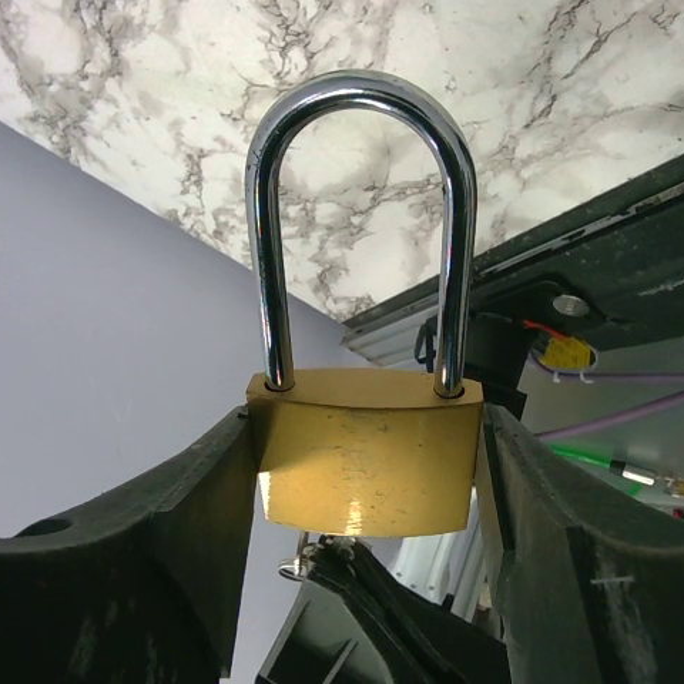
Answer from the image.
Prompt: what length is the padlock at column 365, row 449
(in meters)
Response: around 0.11 metres

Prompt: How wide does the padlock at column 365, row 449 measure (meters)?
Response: around 0.05 metres

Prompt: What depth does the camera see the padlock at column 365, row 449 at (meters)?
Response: around 0.14 metres

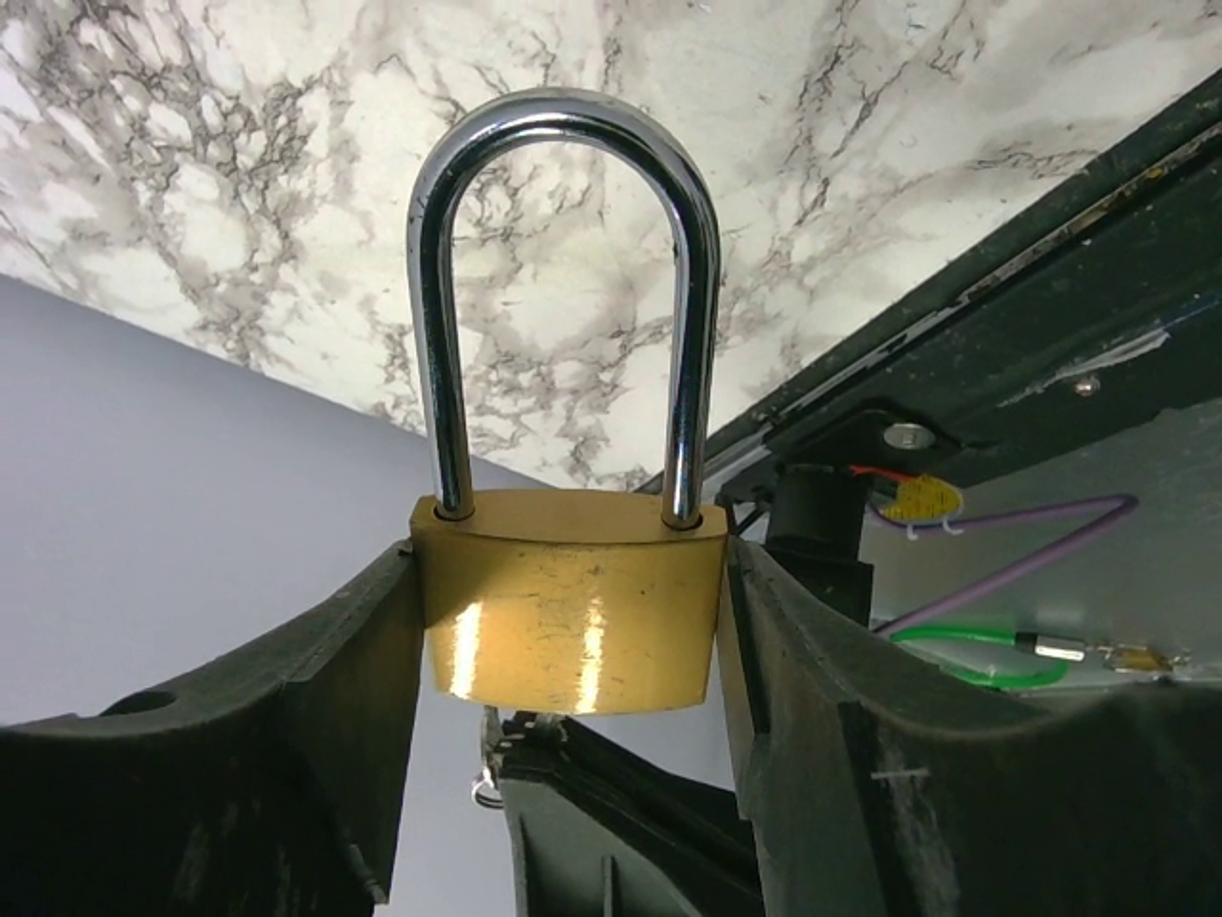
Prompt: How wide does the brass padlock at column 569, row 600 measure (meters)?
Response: around 0.05 metres

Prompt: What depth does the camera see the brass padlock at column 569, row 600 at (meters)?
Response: around 0.13 metres

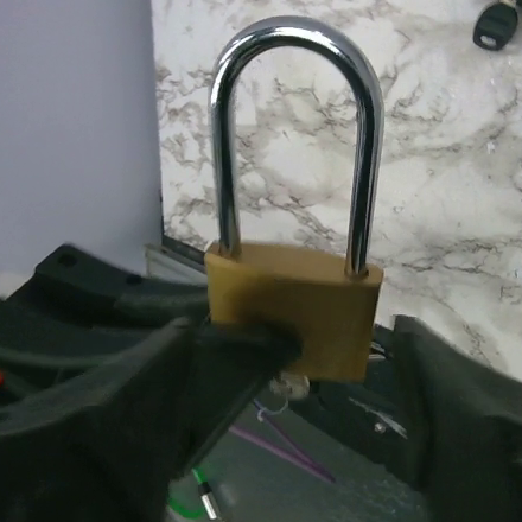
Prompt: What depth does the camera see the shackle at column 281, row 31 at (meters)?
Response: around 0.11 metres

